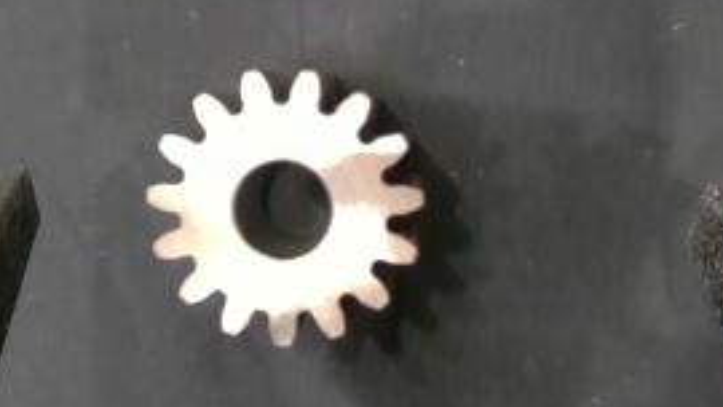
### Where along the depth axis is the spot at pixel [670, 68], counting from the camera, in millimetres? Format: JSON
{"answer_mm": 148}

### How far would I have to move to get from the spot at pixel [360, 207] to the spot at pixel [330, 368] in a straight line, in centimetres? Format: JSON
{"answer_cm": 4.2}

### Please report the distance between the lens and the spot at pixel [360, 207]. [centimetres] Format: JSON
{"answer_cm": 13.0}

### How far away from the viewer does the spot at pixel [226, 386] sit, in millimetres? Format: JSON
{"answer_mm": 160}

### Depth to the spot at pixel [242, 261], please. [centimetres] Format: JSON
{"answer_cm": 13.2}

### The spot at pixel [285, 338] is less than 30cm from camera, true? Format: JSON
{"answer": true}

